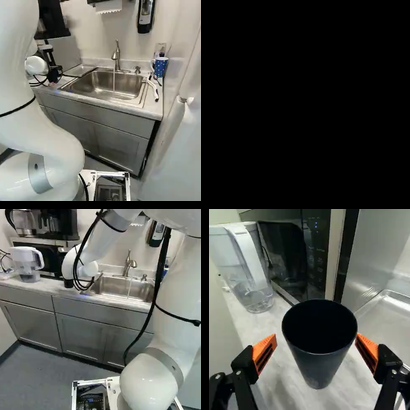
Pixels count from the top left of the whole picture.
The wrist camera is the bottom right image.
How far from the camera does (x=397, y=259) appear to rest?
355mm

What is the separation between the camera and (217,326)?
25.61 inches

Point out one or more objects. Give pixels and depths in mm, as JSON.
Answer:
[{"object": "counter", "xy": [285, 393], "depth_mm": 193}]

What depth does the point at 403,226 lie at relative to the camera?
0.790 ft

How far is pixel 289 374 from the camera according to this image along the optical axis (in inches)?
8.66

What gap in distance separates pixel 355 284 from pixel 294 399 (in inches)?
10.56

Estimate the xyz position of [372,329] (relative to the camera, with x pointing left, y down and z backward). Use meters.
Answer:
(-0.201, 0.062, -0.301)

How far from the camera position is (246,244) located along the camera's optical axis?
20.9 cm

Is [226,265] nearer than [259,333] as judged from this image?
Yes

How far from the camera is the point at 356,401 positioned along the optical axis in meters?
0.181

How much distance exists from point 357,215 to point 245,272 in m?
0.270

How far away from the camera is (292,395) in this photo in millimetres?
190

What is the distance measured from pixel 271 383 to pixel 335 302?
8.46 inches

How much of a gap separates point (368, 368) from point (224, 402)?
26.4cm

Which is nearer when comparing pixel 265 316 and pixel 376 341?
pixel 376 341

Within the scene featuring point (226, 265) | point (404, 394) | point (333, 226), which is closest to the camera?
point (404, 394)

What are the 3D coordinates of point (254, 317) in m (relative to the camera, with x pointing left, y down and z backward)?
(0.194, 0.031, -0.362)

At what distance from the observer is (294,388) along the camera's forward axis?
19.8 centimetres
